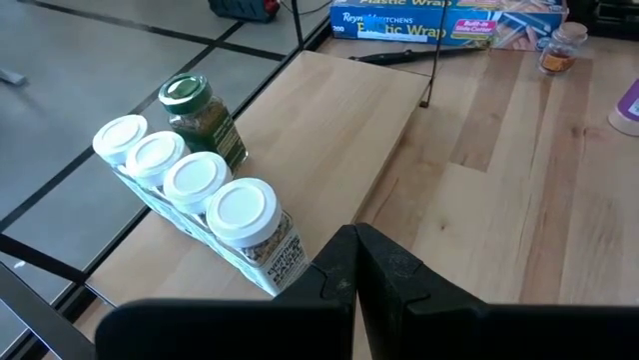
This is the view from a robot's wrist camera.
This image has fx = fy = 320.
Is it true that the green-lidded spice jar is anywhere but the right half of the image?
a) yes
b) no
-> a
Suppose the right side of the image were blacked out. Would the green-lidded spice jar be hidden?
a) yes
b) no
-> b
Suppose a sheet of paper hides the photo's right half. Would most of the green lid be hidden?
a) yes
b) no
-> b
